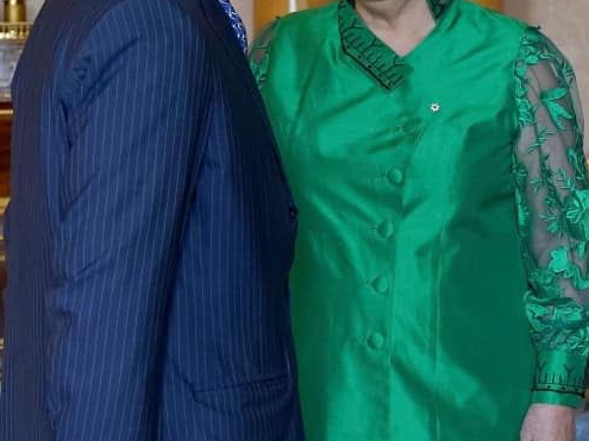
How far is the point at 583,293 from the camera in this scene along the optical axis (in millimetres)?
2223

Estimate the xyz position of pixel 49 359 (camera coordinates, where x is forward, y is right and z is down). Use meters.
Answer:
(1.65, -0.22, 0.13)

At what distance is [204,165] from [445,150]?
22.1 inches

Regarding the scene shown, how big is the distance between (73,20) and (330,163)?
0.60 m

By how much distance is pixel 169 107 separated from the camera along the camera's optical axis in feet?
5.22

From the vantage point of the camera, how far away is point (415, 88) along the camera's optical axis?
2191mm

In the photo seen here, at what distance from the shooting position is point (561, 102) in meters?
2.21

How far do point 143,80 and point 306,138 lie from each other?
624 millimetres

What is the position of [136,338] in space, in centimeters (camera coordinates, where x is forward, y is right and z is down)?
(160, -14, 10)

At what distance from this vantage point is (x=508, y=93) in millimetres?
2192

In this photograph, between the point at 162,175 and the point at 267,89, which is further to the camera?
the point at 267,89

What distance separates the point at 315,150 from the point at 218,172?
1.74 ft

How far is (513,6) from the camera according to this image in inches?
241

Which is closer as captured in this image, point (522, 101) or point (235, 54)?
point (235, 54)

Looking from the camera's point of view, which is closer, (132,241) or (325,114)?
(132,241)

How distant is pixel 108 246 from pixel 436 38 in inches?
30.1

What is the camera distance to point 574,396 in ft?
7.21

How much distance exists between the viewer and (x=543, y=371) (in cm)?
221

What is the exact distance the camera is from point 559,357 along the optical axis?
2204 mm

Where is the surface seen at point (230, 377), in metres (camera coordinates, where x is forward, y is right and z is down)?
(1.69, -0.06, 0.15)

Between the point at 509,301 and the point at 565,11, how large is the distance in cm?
404
